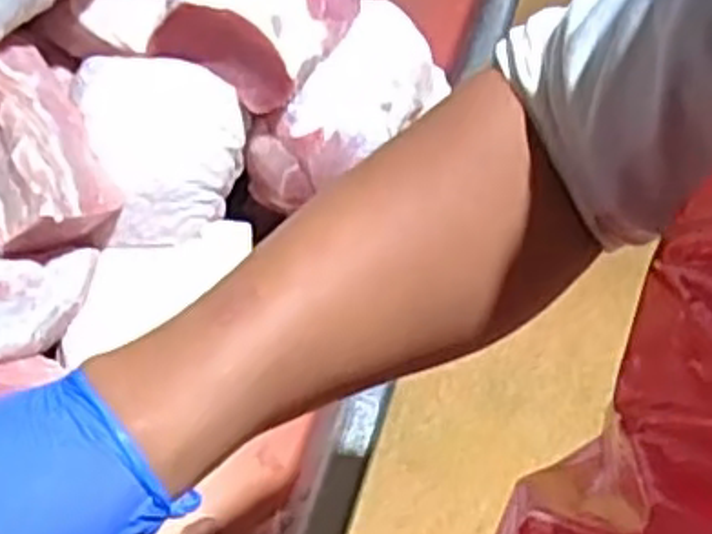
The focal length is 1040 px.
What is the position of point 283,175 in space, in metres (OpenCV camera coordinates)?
(-0.056, -0.067, 0.759)

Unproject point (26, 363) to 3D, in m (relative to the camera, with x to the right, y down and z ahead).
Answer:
(-0.213, 0.062, 0.649)

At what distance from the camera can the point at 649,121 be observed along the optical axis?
349 mm

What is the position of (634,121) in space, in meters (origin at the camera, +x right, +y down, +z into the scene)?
(0.090, -0.048, 0.350)

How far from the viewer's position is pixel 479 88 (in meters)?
0.404

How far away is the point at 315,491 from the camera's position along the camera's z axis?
0.621 metres

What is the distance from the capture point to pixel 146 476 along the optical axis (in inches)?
12.34

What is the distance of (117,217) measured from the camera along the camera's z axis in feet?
2.308

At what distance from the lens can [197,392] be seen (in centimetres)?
32.9

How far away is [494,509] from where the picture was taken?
1641mm

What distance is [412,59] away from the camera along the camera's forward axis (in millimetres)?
827

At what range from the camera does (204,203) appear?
73.4cm
